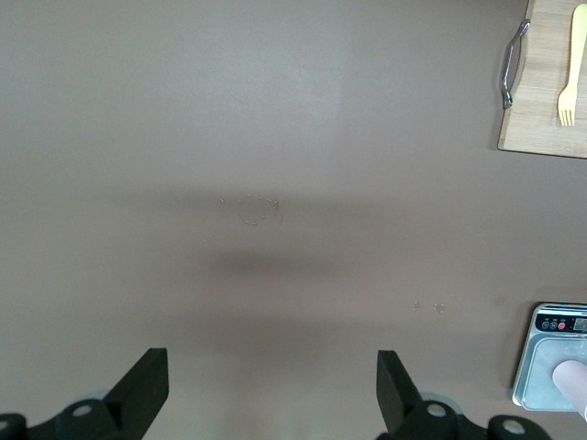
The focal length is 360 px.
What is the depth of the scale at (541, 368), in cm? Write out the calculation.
Physical span ≈ 19.7 cm
Edges: (541, 410), (567, 304)
Span in the image = √((567 - 541)² + (410 - 304)²) = 109 px
Distance = focal length · physical span / span in the image = 360 · 19.7 / 109 = 65.1 cm
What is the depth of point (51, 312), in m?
0.567
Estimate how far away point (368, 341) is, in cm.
61.1
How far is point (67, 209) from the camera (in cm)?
52.8
